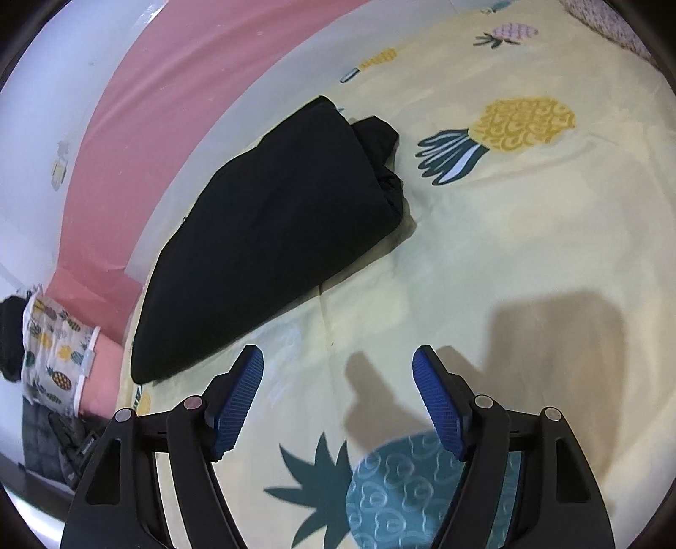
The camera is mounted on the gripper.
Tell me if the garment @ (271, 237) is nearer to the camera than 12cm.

nope

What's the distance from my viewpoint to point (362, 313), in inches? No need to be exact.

7in

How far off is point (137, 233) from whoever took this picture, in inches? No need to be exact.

33in

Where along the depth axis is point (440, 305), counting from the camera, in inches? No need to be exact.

6in

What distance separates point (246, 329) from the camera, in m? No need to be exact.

0.26m

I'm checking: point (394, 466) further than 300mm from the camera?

nope

